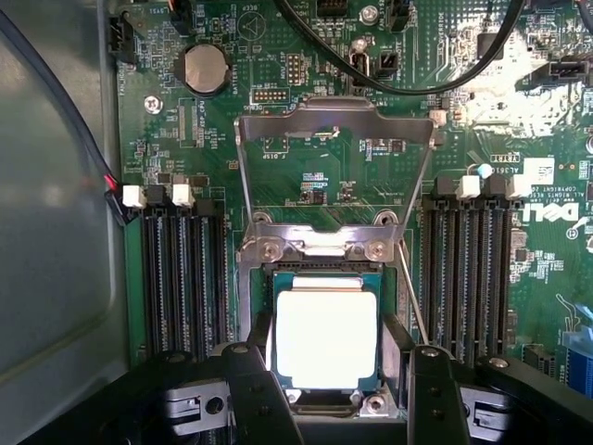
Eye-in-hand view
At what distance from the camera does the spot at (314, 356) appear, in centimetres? 14.6 cm or so.
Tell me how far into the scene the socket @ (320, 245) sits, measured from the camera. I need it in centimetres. Maybe 15.9 cm.
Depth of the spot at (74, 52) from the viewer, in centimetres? The camera is 13.7 cm from the spot at (74, 52).
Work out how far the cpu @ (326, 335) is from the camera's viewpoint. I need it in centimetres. It's about 14.4 cm away.
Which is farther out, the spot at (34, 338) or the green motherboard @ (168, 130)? The green motherboard @ (168, 130) is the farther one.
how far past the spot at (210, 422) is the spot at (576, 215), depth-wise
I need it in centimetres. Roughly 6.5 cm.
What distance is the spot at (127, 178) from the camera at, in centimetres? The spot at (127, 178) sits about 16.6 cm away.
